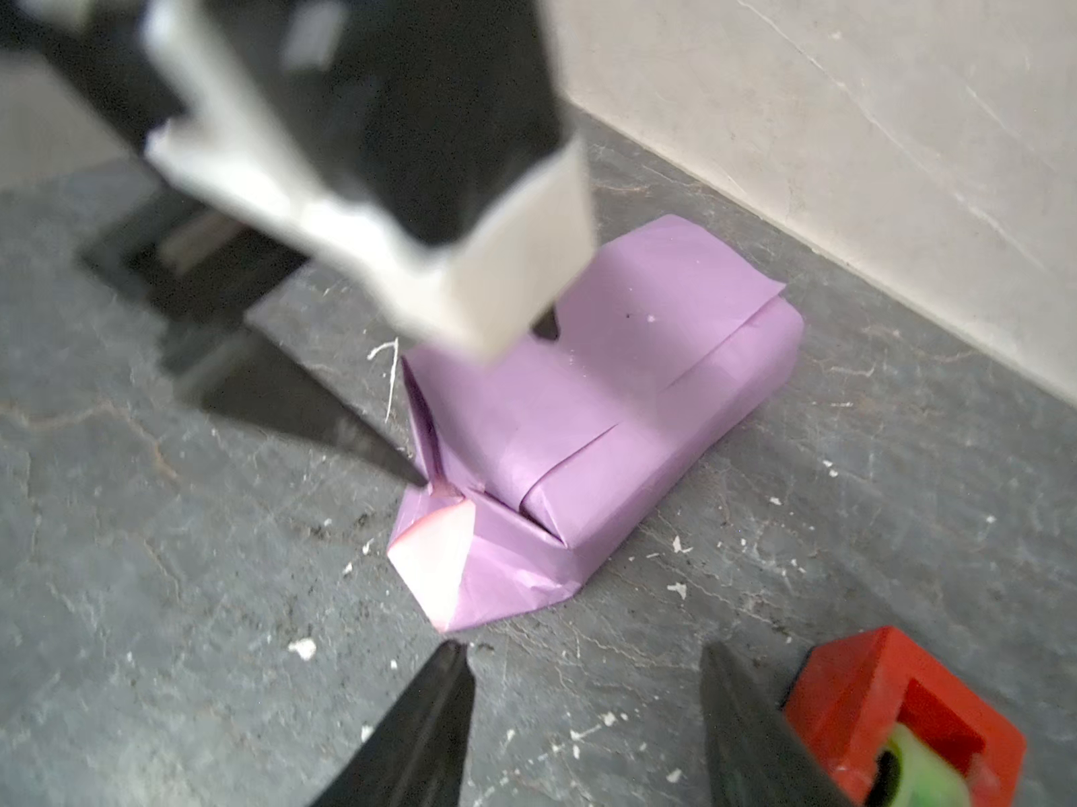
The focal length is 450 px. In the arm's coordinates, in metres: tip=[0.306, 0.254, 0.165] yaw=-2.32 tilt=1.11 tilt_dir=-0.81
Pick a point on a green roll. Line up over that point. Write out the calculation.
Green roll: at (919, 780)
Where the gripper would land: (541, 721)
Gap right in the picture ~ 0.131 m
Gap up in the picture ~ -0.022 m
Picture right, in the arm's axes = (cos(yaw), sin(yaw)) = (cos(-2.32), sin(-2.32)) = (-0.681, -0.732)
Picture up, in the arm's axes = (-sin(yaw), cos(yaw)) = (0.732, -0.681)
Move = gap right * picture right + gap up * picture up = 0.131 * (-0.681, -0.732) + (-0.022) * (0.732, -0.681) = (-0.105, -0.081) m
New position = tip + move = (0.306, 0.254) + (-0.105, -0.081) = (0.201, 0.173) m
Length of the move = sqrt((-0.105)**2 + (-0.081)**2) = 0.133 m
Lined up before moving (within 0.02 m)? 0.133 >= 0.02, so no
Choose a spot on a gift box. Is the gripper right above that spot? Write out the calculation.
Gift box: at (561, 438)
Where the gripper would land: (541, 721)
Gap right in the picture ~ -0.001 m
Gap up in the picture ~ 0.099 m
Picture right, in the arm's axes = (cos(yaw), sin(yaw)) = (cos(-2.32), sin(-2.32)) = (-0.681, -0.732)
Picture up, in the arm's axes = (-sin(yaw), cos(yaw)) = (0.732, -0.681)
Move = gap right * picture right + gap up * picture up = -0.001 * (-0.681, -0.732) + 0.099 * (0.732, -0.681) = (0.073, -0.067) m
New position = tip + move = (0.306, 0.254) + (0.073, -0.067) = (0.379, 0.187) m
Length of the move = sqrt(0.073**2 + (-0.067)**2) = 0.099 m
Lined up (within 0.02 m)? 0.099 >= 0.02, so no
